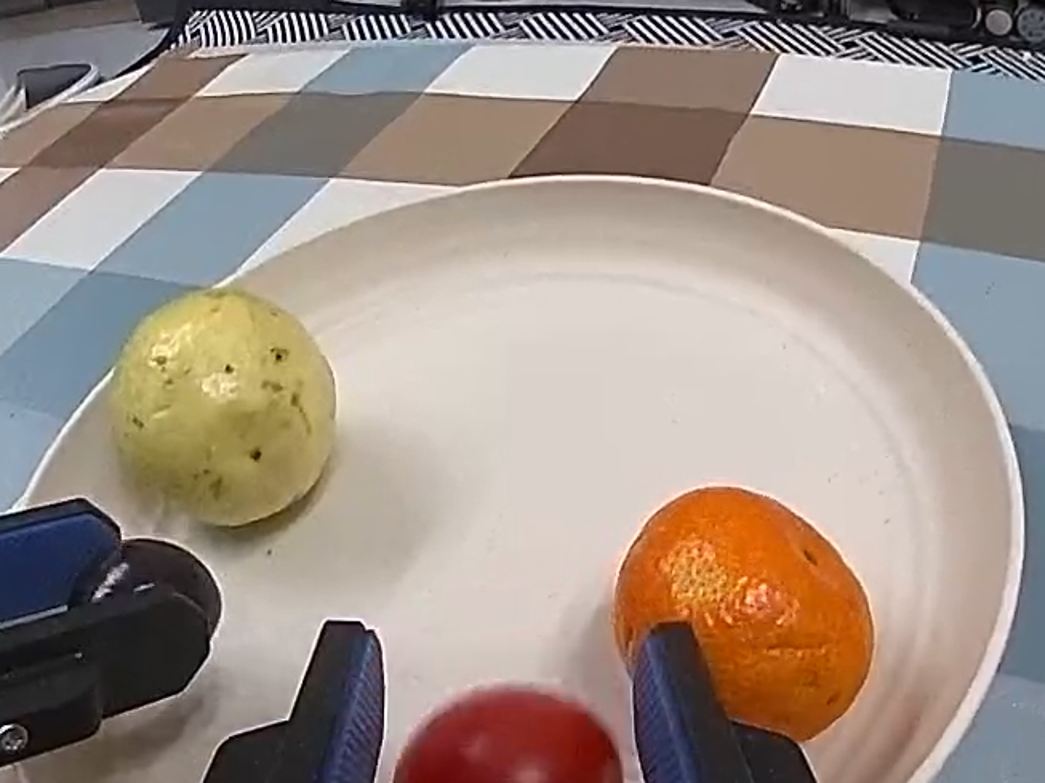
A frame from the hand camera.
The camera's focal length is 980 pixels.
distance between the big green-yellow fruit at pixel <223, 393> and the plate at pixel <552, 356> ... 9.0cm
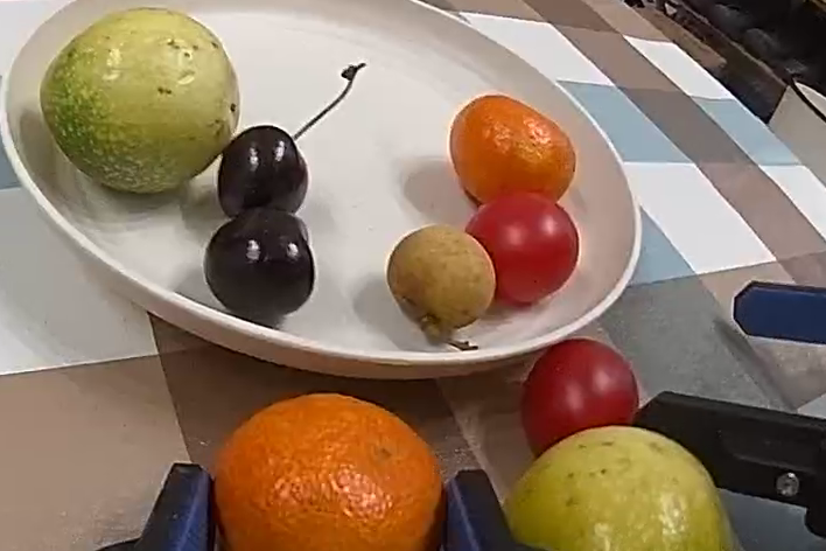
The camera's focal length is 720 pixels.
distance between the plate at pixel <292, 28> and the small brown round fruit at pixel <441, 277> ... 17.9cm
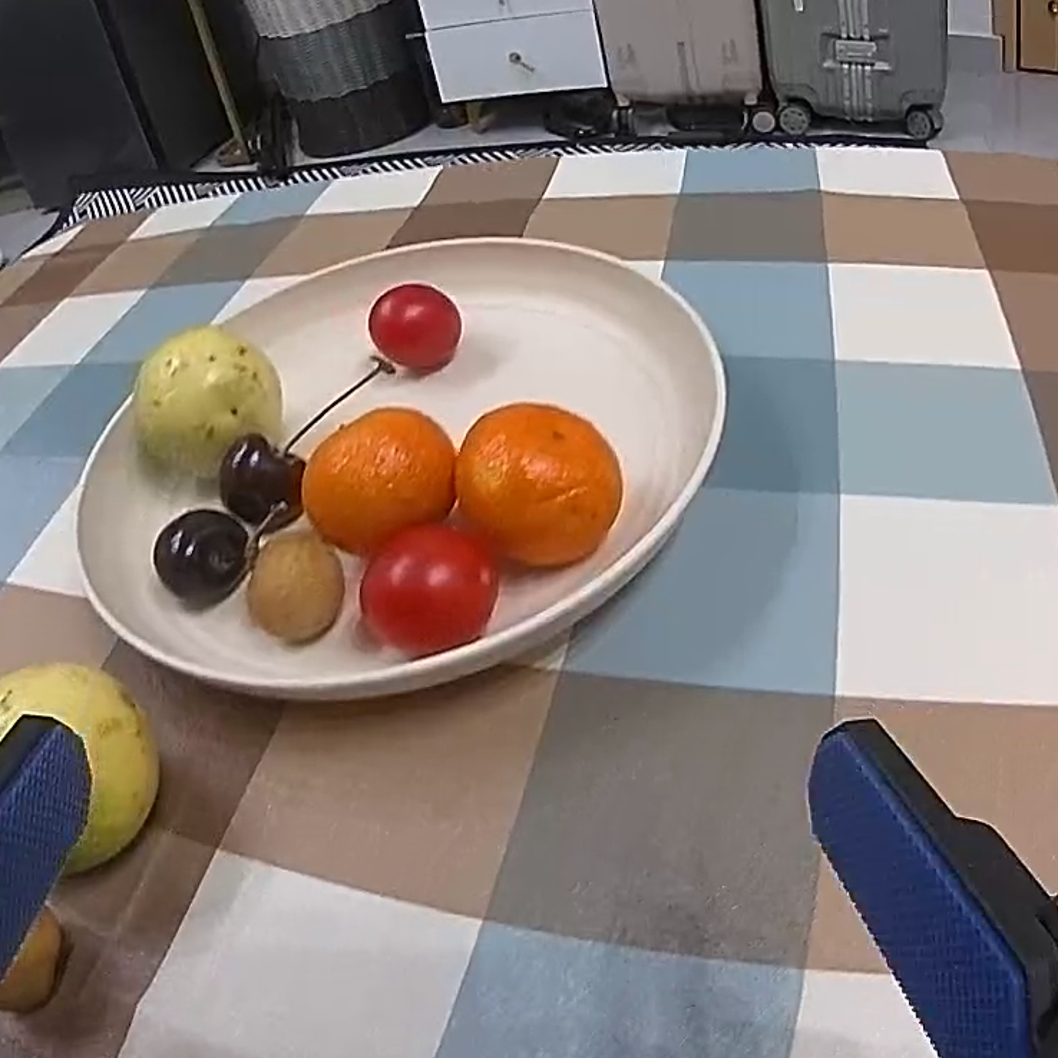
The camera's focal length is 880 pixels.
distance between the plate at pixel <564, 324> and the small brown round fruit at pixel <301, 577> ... 15.6cm
